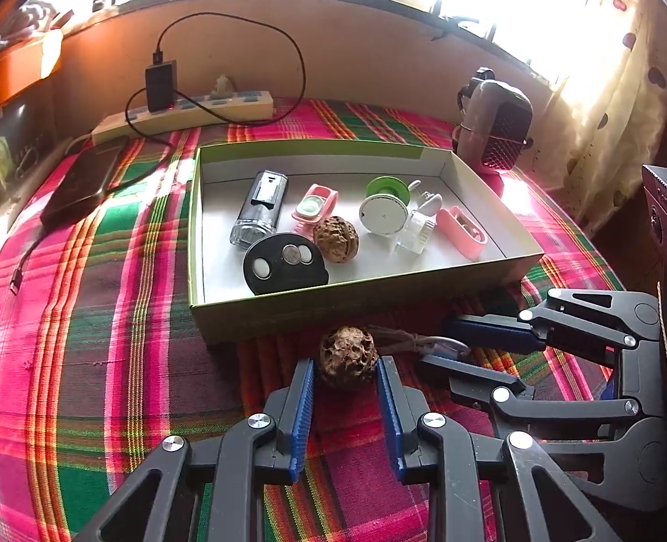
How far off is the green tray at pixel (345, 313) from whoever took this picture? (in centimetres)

~14.4 centimetres.

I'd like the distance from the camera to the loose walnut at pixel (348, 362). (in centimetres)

~11.2 centimetres.

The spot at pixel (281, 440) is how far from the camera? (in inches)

~2.8 inches.

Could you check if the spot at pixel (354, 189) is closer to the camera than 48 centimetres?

Yes.

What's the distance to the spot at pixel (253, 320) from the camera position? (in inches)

~4.8 inches.

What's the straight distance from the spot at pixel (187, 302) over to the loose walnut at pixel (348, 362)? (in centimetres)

~9.5 centimetres.

